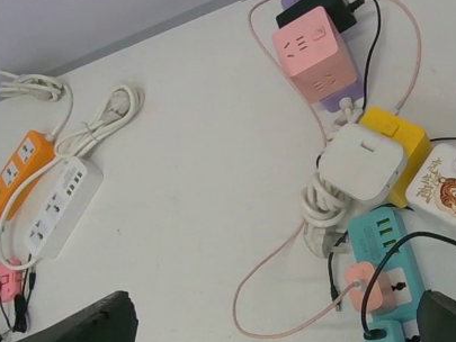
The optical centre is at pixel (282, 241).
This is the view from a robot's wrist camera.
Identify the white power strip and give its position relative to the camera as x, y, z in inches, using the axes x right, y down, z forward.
-11.9, -2.6, 27.4

